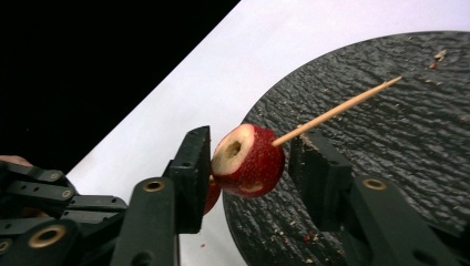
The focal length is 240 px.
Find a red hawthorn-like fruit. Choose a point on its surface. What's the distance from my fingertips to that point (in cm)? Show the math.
Where the fingertips would meet: at (253, 146), depth ≈ 11.2 cm
Red hawthorn-like fruit: at (247, 163), depth ≈ 8.8 cm
Ahead = object depth - fingertip depth = 8.8 - 11.2 = -2.4 cm
Right of the fingertips ≈ -0.4 cm
Down from the fingertips ≈ 0.5 cm
Total distance = √(ahead² + right² + down²) = √((-2.4)² + (-0.4)² + 0.5²) = 2.5 cm
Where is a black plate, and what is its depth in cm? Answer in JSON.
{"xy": [400, 135], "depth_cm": 15.5}
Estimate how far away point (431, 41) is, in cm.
17.1
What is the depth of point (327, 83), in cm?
21.0
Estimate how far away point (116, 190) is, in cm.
32.7
